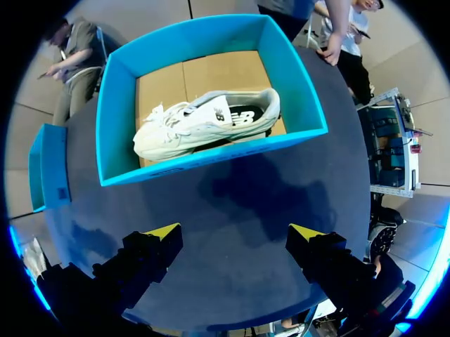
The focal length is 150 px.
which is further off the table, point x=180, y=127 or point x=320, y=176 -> point x=180, y=127
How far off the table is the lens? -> 319mm
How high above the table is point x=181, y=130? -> 104mm
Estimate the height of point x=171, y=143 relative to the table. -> 81mm
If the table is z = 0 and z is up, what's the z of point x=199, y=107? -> 98mm
